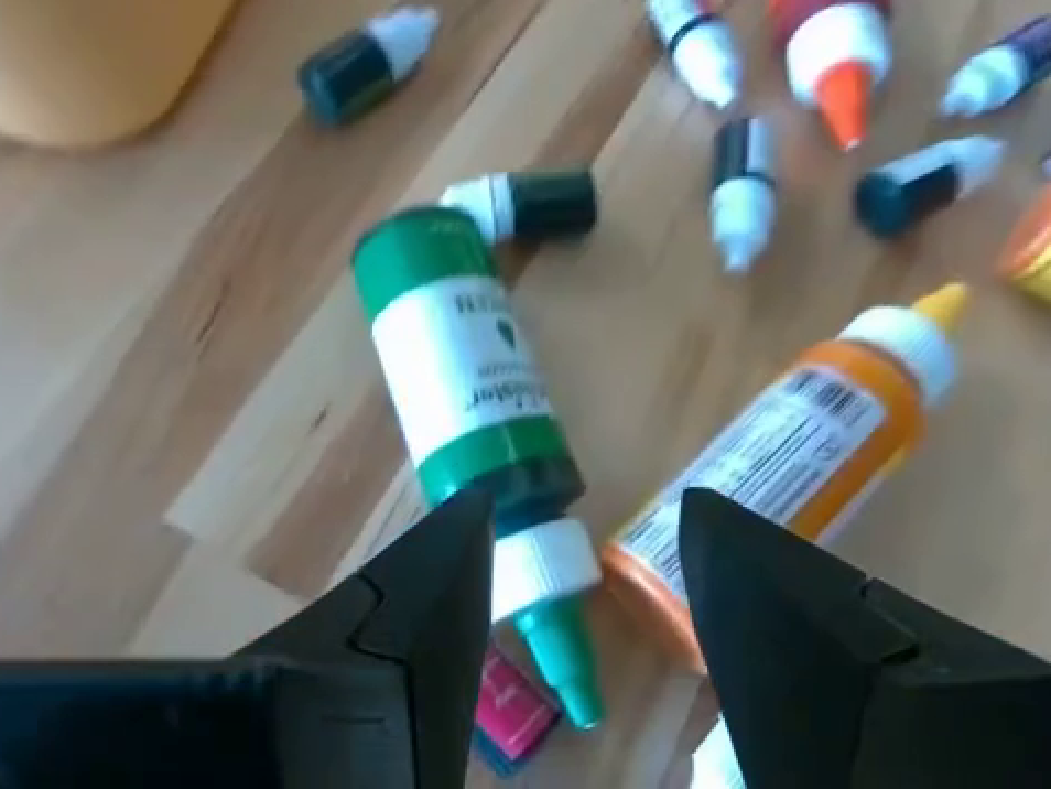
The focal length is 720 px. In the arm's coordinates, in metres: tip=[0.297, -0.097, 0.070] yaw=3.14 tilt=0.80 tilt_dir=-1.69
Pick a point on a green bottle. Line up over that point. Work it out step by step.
Green bottle: at (468, 380)
Going straight down, the gripper lands at: (560, 584)
Gap right in the image ≈ -0.021 m
Gap up in the image ≈ 0.042 m
Image right, in the arm's axes = (cos(yaw), sin(yaw)) = (cos(3.14), sin(3.14)) = (-1.000, 0.002)
Image up, in the arm's axes = (-sin(yaw), cos(yaw)) = (-0.002, -1.000)
Move = gap right × image right + gap up × image up = -0.021 × (-1.000, 0.002) + 0.042 × (-0.002, -1.000) = (0.021, -0.042) m
Target = tip + move = (0.297, -0.097) + (0.021, -0.042) = (0.318, -0.139) m
Length of the move = √(0.021² + (-0.042)²) = 0.047 m
Lined up to begin with (within 0.02 m)? 0.047 ≥ 0.02, so no
